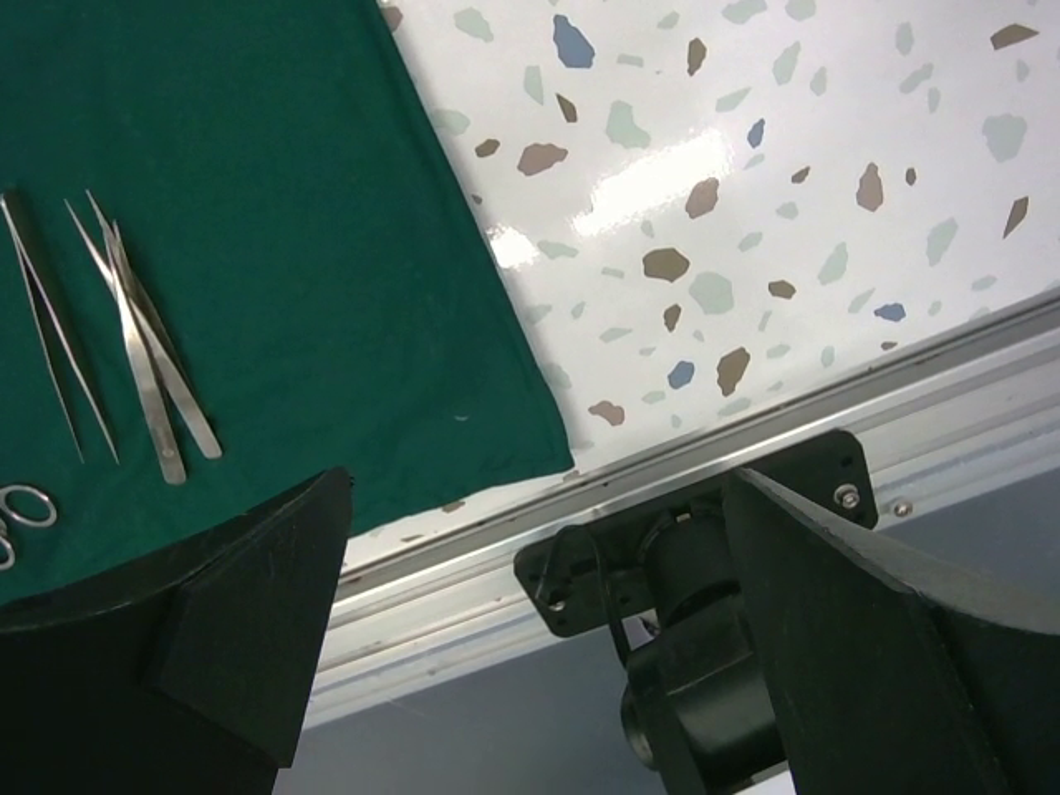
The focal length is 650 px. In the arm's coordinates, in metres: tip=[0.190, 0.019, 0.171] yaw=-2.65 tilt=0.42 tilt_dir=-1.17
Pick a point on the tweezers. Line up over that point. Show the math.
Tweezers: pixel (9, 202)
Spot straight below the gripper: (526, 286)
Error right in the picture: about -0.211 m
Error up in the picture: about 0.042 m
Picture right, in the arm's axes = (cos(yaw), sin(yaw)) = (cos(-2.65), sin(-2.65)) = (-0.882, -0.472)
Picture up, in the arm's axes = (-sin(yaw), cos(yaw)) = (0.472, -0.882)
Move = error right * picture right + error up * picture up = -0.211 * (-0.882, -0.472) + 0.042 * (0.472, -0.882) = (0.206, 0.063) m
Goal = tip + move = (0.190, 0.019) + (0.206, 0.063) = (0.396, 0.082) m
Distance to move = sqrt(0.206^2 + 0.063^2) = 0.215 m
Lined up before moving (within 0.02 m)? 0.215 >= 0.02, so no
